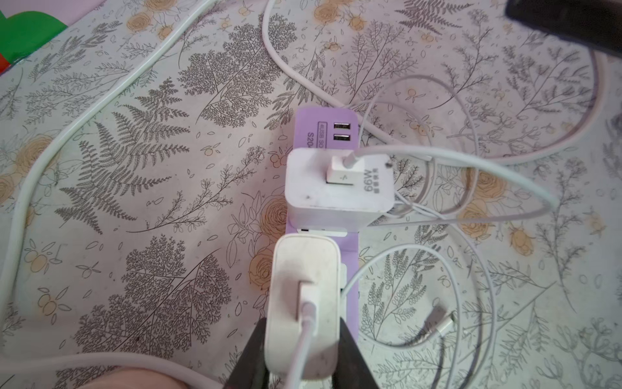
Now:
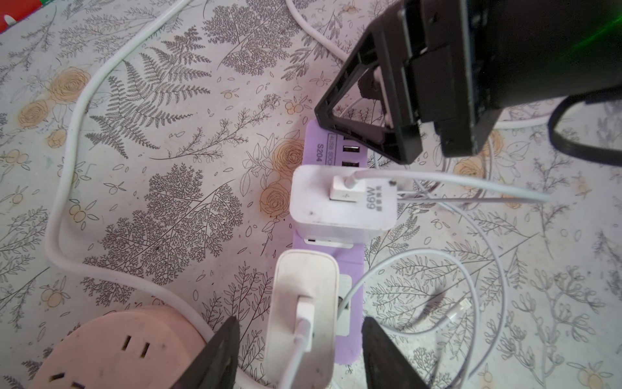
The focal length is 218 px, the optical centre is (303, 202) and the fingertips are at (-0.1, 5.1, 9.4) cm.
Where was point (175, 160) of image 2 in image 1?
[154, 232]
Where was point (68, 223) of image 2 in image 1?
[36, 317]
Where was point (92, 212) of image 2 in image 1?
[63, 301]
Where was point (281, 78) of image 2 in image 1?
[264, 128]
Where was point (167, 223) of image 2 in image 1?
[148, 308]
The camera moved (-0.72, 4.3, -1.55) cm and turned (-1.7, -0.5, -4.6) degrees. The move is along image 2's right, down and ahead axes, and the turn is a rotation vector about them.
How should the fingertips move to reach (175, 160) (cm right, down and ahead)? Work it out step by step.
In image 1: (154, 232)
Lens distortion: small, but non-square pixels can throw off triangulation
Estimated depth ≈ 19.7 cm
Right of the camera ≈ -11.6 cm
Down from the camera ≈ -3.5 cm
From the fingertips = (right, down, depth) - fingertips = (-11.6, -3.5, 19.7) - (-0.1, 5.1, 9.4) = (-11.5, -8.6, 10.3) cm
Would closing now pinch that exact spot? no
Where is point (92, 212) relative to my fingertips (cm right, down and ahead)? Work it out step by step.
In image 1: (63, 301)
Lens distortion: small, but non-square pixels can throw off triangulation
Estimated depth ≈ 18.4 cm
Right of the camera = (x - centre x) × depth / focal length = (92 - 303) × 18.4 / 218 = -17.8 cm
Down from the camera = (y - centre y) × depth / focal length = (212 - 202) × 18.4 / 218 = 0.8 cm
From the fingertips = (right, down, depth) - fingertips = (-17.8, 0.8, 18.4) - (-0.1, 5.1, 9.4) = (-17.7, -4.3, 9.0) cm
Would closing now pinch that exact spot? no
